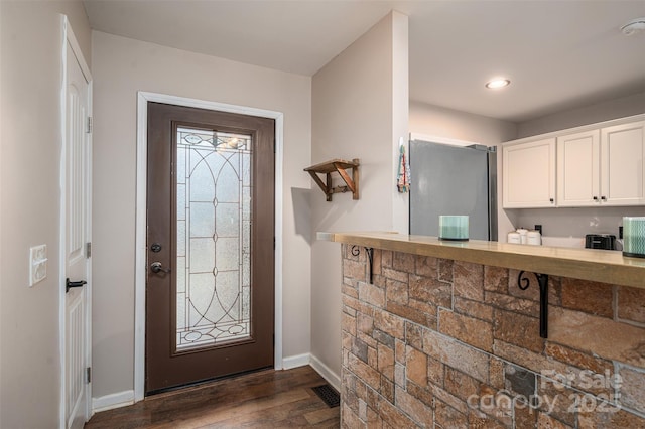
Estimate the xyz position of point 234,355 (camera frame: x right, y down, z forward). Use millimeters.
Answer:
(-727, 1167, 2750)

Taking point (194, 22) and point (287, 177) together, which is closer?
point (194, 22)

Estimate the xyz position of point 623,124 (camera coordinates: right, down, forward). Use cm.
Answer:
(274, -82, 304)

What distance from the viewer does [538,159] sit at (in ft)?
12.1

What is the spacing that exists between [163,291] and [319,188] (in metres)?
1.49

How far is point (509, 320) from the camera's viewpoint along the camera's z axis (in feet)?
3.33

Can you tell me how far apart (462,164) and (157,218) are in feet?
7.98

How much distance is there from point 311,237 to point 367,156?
1078mm

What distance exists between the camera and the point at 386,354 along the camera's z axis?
1.50 metres

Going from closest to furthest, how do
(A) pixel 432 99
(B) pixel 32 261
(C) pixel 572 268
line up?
(C) pixel 572 268, (B) pixel 32 261, (A) pixel 432 99

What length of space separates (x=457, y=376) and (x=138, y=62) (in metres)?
2.81

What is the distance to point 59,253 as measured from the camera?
5.10ft

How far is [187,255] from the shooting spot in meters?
2.62

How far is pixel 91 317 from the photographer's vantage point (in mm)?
2258

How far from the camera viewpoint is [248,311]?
112 inches

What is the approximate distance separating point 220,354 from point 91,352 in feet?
2.89

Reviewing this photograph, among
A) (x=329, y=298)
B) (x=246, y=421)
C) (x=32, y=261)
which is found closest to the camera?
(x=32, y=261)

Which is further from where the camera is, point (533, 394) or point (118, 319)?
point (118, 319)

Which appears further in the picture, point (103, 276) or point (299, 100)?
point (299, 100)

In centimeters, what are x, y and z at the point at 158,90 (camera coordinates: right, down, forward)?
(-124, -94, 252)

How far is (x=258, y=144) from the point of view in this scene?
2867mm

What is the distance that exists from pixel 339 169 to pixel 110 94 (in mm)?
1711

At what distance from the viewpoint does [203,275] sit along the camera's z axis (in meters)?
2.67
